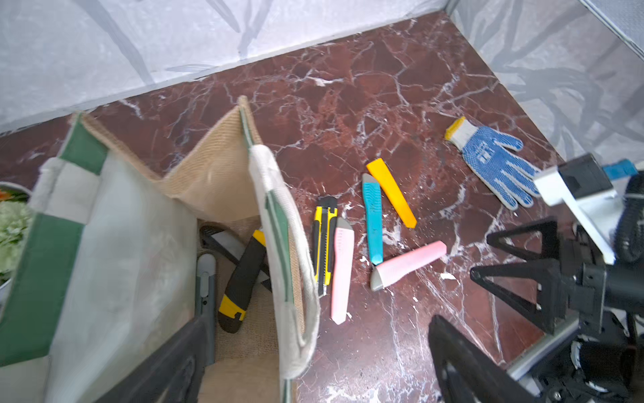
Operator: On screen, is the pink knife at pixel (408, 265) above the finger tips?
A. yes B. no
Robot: A
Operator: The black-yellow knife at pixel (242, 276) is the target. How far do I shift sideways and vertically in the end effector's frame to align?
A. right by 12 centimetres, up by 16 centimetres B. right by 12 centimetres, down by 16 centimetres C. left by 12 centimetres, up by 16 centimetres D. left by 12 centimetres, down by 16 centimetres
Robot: D
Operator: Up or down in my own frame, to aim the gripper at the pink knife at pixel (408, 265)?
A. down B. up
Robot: A
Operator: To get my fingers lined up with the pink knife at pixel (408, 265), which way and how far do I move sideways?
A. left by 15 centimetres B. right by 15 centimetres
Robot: B
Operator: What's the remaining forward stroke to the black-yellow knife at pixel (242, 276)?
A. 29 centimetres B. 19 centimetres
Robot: B
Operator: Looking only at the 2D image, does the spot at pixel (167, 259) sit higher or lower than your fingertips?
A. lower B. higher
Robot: B
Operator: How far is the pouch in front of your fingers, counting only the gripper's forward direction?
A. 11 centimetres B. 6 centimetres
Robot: A
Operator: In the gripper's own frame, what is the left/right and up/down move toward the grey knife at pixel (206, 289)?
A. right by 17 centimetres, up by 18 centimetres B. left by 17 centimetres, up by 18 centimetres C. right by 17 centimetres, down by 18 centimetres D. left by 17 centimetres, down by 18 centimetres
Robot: D
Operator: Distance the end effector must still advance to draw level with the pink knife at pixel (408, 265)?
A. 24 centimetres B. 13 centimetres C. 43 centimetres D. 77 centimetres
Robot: A
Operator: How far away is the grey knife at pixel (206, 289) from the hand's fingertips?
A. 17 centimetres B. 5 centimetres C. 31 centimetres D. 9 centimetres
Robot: C
